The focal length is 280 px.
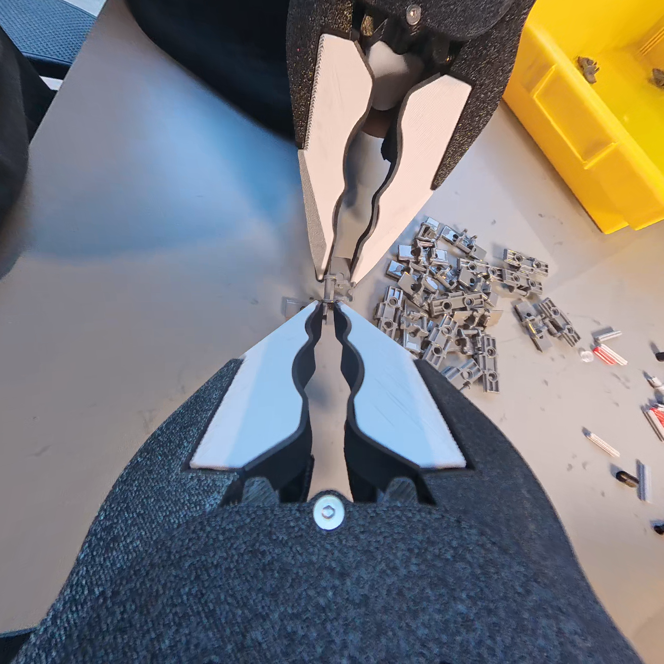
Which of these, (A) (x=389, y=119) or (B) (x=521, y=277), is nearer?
(A) (x=389, y=119)

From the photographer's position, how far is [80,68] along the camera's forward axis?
0.611 ft

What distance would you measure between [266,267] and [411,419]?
0.136 m

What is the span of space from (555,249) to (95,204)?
1.089ft

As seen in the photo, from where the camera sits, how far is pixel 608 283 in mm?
233

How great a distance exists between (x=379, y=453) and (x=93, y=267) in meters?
0.181

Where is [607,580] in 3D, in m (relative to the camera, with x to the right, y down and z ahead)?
(0.165, 0.149, 0.167)

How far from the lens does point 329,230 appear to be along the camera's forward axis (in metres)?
0.143

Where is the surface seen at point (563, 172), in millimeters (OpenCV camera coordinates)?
(206, -141, 247)

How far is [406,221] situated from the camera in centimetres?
14.2

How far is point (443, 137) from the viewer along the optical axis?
12.5 cm

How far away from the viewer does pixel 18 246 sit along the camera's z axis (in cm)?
15.0

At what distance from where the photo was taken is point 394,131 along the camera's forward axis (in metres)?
0.131

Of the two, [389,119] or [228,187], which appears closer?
[389,119]

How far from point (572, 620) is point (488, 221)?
0.244 meters

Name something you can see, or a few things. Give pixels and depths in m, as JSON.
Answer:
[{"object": "yellow bin", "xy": [592, 118], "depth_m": 0.207}]

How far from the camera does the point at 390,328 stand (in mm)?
172

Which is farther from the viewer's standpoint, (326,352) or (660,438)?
(660,438)
